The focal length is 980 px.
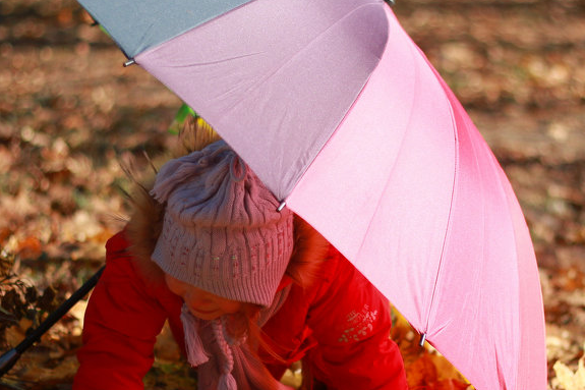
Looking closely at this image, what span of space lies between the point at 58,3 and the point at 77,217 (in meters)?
7.62

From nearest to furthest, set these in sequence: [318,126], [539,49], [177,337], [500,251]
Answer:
1. [318,126]
2. [500,251]
3. [177,337]
4. [539,49]

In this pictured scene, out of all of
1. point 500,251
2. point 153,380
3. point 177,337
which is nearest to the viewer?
point 500,251

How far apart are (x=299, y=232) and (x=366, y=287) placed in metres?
0.28

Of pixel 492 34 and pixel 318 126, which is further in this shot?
pixel 492 34

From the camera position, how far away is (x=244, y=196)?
2.14 metres

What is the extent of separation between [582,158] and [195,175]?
174 inches

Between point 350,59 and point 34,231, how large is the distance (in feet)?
8.92

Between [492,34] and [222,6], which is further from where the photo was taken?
[492,34]

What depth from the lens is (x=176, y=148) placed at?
2511 mm

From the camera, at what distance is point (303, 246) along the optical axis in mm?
2307

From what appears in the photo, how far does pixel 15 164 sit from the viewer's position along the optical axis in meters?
5.29

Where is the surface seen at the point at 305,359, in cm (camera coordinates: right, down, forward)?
(4, 49, 291)

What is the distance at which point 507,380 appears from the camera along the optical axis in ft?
6.69

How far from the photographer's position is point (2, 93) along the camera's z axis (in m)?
7.13

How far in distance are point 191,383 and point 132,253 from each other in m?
0.98

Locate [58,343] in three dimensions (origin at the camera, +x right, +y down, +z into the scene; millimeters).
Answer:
(-767, 492, 3351)

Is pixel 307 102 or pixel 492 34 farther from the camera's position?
pixel 492 34

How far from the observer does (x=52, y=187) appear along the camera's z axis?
197 inches

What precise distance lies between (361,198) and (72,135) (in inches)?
176

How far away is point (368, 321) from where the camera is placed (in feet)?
7.98

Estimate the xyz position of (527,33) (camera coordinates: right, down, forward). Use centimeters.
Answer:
(245, -169, 1011)

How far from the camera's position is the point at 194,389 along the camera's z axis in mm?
3172
